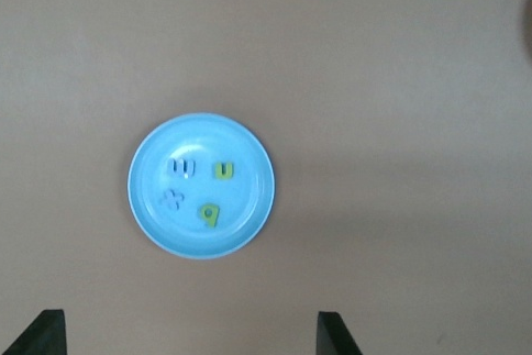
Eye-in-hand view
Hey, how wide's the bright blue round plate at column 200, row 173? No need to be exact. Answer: roughly 20 centimetres
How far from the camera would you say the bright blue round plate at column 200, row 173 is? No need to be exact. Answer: roughly 60 centimetres
